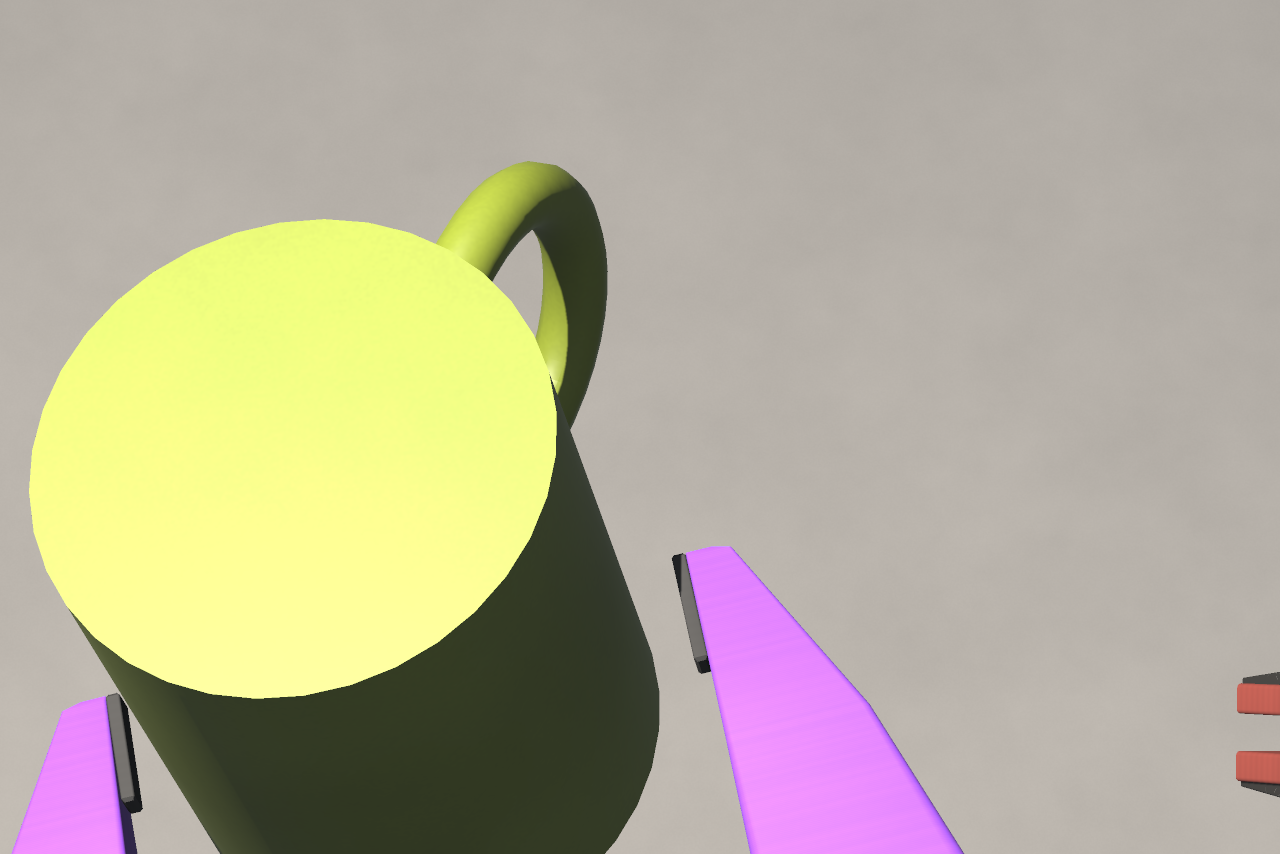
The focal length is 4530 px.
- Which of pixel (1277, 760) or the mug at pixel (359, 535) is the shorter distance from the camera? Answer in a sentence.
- For pixel (1277, 760) versus the mug at pixel (359, 535), closer to the camera is the mug at pixel (359, 535).
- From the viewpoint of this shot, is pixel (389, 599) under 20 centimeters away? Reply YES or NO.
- NO
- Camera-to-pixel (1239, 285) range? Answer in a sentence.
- The image puts pixel (1239, 285) at a depth of 193.4 centimeters.
